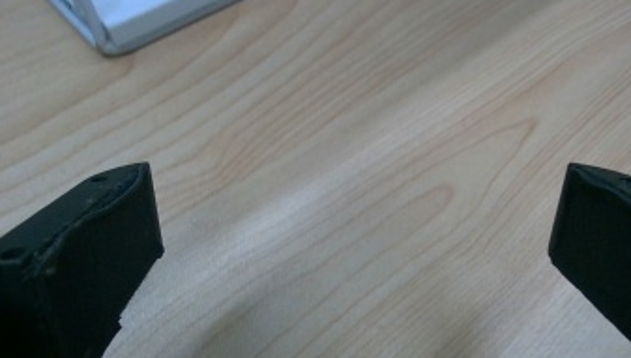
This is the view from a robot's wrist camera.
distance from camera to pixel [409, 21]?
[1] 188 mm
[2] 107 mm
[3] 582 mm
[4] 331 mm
[1] 188 mm
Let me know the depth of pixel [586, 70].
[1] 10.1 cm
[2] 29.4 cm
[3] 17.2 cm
[3] 17.2 cm
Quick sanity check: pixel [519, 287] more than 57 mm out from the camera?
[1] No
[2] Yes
[2] Yes
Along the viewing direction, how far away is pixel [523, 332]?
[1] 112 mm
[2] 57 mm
[1] 112 mm
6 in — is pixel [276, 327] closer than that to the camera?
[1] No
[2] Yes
[2] Yes
